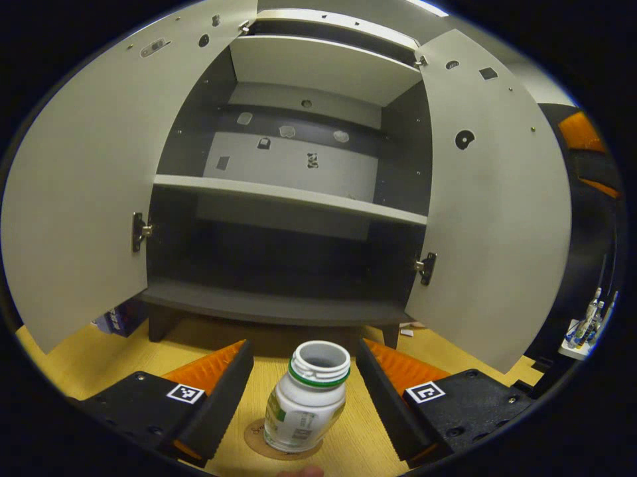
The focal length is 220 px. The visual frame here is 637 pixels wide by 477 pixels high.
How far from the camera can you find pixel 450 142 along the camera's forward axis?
11.44 inches

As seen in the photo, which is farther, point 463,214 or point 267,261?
point 267,261

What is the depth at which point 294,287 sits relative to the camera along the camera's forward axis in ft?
1.337

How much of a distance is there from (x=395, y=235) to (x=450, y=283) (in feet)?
0.640

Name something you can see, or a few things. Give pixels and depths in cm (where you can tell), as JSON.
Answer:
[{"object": "dark bottom shelf", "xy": [267, 307], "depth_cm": 30.1}, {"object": "white bottle", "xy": [306, 405]}, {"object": "cabinet", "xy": [281, 199], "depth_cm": 30.4}]

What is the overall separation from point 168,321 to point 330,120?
72.7 centimetres

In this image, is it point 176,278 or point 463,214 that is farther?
point 176,278

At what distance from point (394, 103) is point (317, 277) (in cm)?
63.7

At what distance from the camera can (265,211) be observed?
500 mm

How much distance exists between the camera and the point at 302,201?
302 mm

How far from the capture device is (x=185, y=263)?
394mm

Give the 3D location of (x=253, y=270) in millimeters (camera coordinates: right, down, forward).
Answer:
(-148, 84, 464)

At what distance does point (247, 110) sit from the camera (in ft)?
1.635

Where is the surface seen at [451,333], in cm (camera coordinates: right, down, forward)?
(19.7, 15.5, 23.5)

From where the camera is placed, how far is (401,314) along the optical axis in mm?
341

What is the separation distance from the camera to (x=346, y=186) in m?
0.590

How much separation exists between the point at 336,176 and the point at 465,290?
0.470 m

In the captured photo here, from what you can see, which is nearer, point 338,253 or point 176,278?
point 176,278
